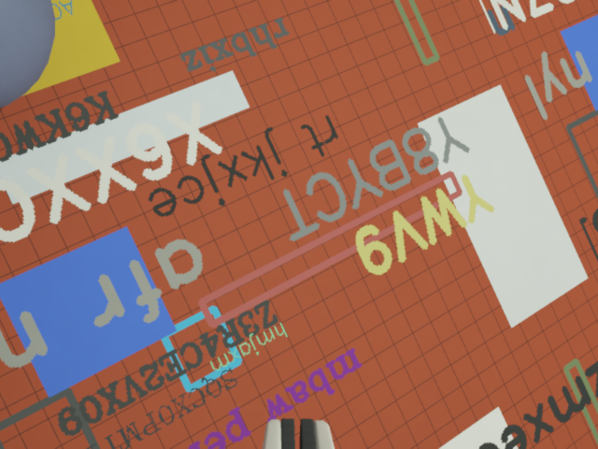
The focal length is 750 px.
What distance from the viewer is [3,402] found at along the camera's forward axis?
0.283 m

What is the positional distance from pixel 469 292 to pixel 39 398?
8.04 inches

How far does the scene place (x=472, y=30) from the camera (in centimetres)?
39.4

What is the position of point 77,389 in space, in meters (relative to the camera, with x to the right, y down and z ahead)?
(-0.087, 0.065, 0.294)

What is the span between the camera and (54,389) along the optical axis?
29.1 centimetres

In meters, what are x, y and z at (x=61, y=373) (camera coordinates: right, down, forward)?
(-0.093, 0.058, 0.293)

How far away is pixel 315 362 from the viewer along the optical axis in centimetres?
33.5

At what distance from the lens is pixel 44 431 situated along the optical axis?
0.287m

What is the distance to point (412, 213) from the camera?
1.197 feet

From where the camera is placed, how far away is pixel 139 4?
0.325 m

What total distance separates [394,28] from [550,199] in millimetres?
122

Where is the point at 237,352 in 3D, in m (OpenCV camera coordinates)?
(-0.026, 0.054, 0.322)

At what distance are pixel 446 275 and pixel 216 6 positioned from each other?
16.7cm

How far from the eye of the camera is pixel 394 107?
36.9 cm

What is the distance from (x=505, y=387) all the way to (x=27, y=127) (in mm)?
252

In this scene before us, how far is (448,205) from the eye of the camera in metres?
0.373
